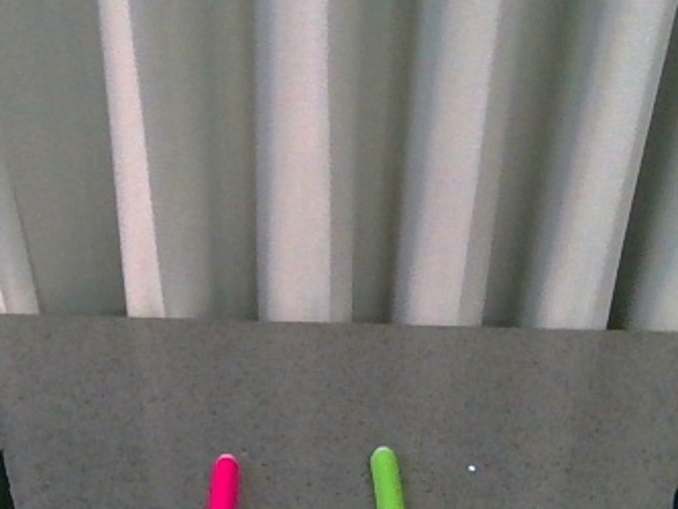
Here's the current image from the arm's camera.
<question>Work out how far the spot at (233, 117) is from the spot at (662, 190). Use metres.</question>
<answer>Approximately 0.330m</answer>
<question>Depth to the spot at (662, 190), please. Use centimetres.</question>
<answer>Approximately 63.7cm</answer>
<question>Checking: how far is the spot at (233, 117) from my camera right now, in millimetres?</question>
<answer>Approximately 623mm</answer>
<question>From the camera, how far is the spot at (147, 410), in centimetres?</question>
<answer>Approximately 54.6cm</answer>
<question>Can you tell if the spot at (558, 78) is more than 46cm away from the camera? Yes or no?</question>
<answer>Yes</answer>
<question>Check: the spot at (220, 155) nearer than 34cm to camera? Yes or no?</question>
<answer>No</answer>
